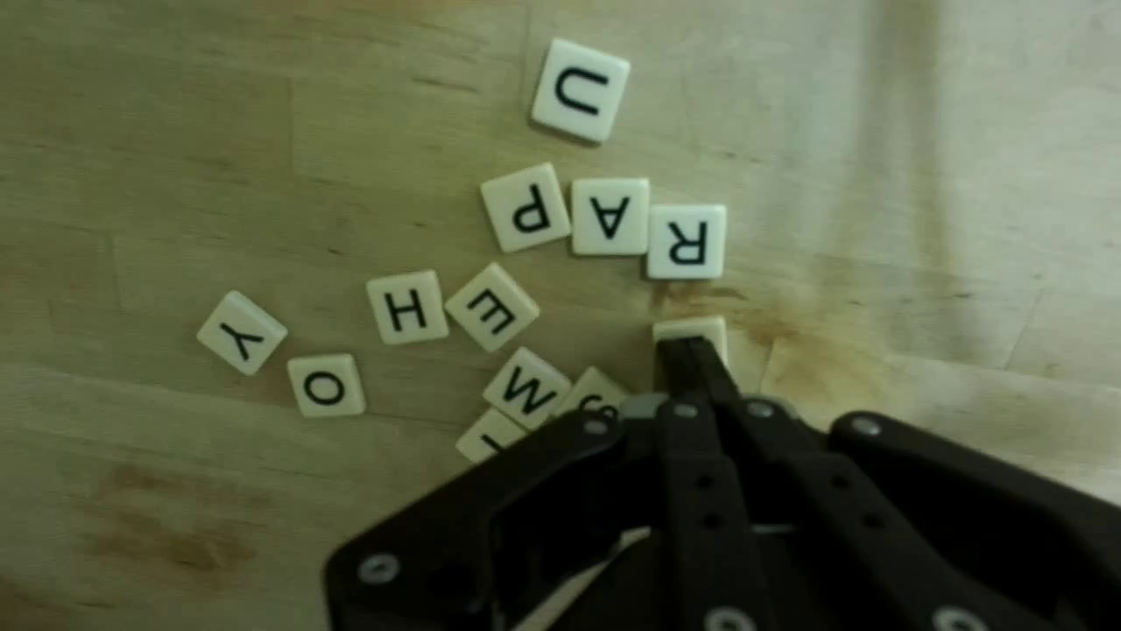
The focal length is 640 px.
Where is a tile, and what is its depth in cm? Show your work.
Location: (243, 334)
Endpoints: (212, 311), (270, 354)
Size in pixels = sqrt((270 - 212)^2 + (354 - 311)^2) = 72 px
Actual size: about 1.9 cm
Distance from the camera = focal length * actual size / size in pixels = 640 * 1.9 / 72 = 16.9 cm
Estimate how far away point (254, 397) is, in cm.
19.1
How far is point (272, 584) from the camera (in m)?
0.219
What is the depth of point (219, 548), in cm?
21.5
